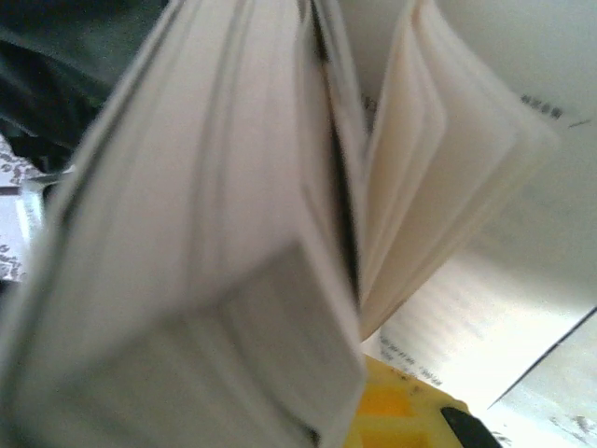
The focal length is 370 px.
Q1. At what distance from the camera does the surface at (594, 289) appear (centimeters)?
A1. Approx. 8.0 centimetres.

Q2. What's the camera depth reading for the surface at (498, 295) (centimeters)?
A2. Approx. 10.7 centimetres.

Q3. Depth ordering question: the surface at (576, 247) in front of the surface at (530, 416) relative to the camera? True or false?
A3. True.

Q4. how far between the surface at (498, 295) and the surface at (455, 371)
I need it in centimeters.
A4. Approx. 6.2 centimetres.

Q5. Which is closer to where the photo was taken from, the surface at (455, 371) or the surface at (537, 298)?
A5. The surface at (537, 298).

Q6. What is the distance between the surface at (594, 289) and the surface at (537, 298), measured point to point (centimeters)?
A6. Approx. 1.6 centimetres.

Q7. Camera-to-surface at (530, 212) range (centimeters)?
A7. Approx. 8.4 centimetres.

